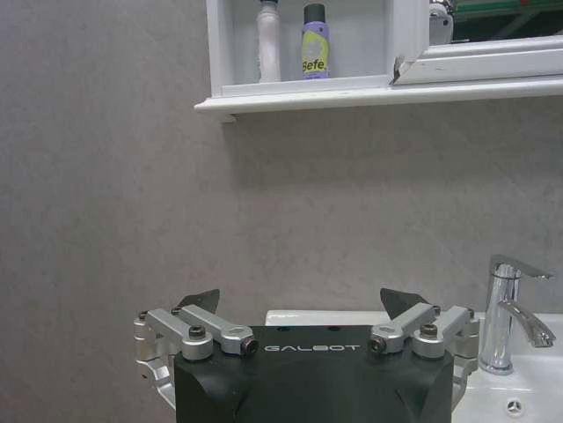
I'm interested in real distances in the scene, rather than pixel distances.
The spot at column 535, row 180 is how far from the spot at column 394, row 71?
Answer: 326 mm
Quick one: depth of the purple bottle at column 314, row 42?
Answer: 540 mm
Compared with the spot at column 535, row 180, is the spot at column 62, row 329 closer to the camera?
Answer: nope
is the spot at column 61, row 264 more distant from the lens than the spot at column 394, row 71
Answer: yep
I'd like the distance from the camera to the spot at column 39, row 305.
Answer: 762 mm
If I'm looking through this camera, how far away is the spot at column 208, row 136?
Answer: 659 mm
